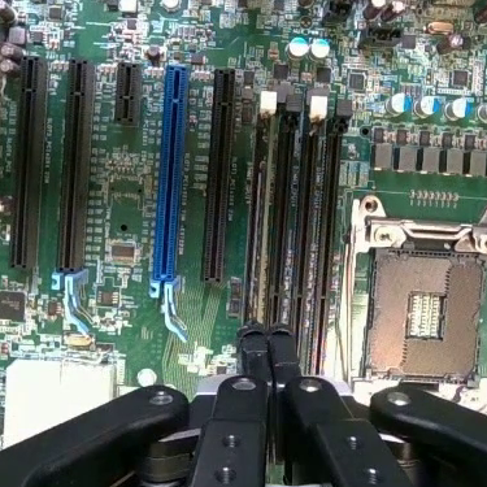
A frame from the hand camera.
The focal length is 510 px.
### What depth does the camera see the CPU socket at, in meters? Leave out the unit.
0.224

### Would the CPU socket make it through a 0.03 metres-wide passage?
No

